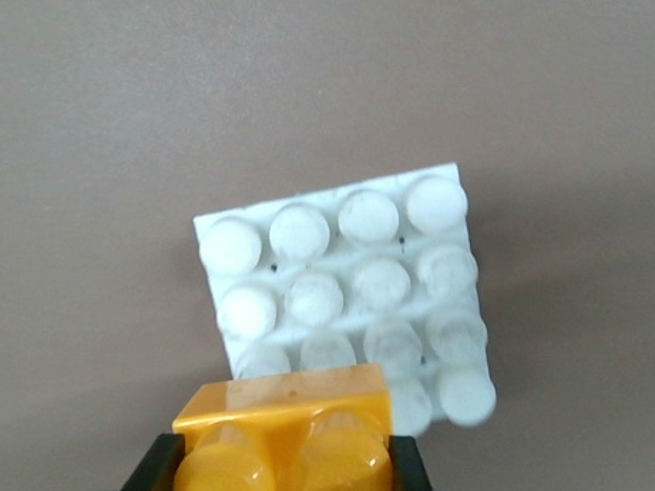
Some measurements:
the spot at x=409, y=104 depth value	26.3 cm
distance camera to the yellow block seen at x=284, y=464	15.5 cm
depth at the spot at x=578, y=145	27.2 cm
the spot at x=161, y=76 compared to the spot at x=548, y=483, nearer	the spot at x=161, y=76
